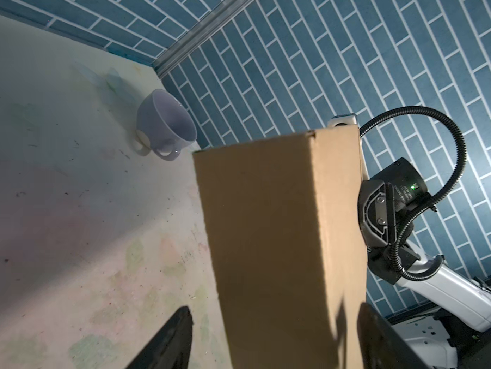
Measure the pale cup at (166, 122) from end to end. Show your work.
True span: about 12.1 cm
Edge pixels: (143, 144), (183, 107)
Span in pixels = sqrt((183 - 143)^2 + (144 - 107)^2) = 54 px
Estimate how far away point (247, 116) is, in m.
0.731
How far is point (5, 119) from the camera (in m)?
0.285
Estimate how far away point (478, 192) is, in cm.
67.0
